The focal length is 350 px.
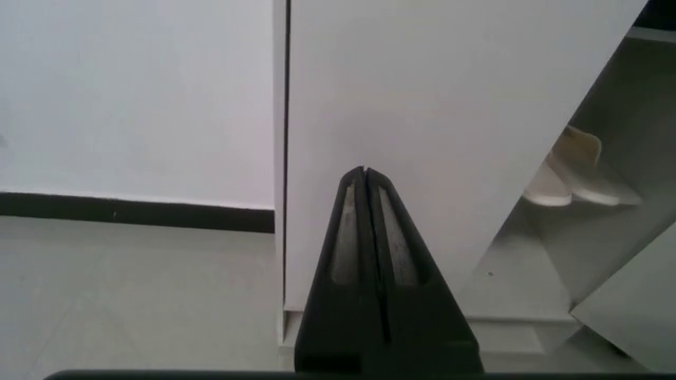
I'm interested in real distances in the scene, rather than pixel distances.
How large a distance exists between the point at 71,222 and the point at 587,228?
95.8cm

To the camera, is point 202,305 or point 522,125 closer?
point 522,125

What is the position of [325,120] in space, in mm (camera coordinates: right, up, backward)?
(-9, 58, -273)

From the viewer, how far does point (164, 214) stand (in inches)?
27.78

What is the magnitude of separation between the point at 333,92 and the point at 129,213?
2.042ft

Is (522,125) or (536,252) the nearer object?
(522,125)

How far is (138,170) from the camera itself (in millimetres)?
645

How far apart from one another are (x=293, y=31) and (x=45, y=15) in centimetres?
46.6

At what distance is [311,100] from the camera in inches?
10.29

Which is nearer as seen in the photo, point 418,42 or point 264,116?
point 418,42

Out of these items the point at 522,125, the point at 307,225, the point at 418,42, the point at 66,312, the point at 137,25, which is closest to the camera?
the point at 418,42

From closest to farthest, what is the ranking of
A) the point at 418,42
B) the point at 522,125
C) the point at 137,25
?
the point at 418,42
the point at 522,125
the point at 137,25

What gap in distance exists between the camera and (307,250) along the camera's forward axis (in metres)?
0.38

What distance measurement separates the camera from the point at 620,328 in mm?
482

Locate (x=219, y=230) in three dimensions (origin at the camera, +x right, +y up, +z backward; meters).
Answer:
(-0.249, -0.077, -0.735)

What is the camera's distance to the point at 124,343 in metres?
0.56

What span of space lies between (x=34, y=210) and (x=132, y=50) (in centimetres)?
44.3

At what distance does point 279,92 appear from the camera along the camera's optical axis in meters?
0.25

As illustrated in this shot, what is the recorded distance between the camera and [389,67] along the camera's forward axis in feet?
0.81

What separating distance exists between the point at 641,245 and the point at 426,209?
0.33 metres

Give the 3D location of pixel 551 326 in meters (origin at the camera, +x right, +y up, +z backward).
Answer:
(0.372, -0.229, -0.596)

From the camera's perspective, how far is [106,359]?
0.54 m

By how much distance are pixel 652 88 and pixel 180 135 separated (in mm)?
703
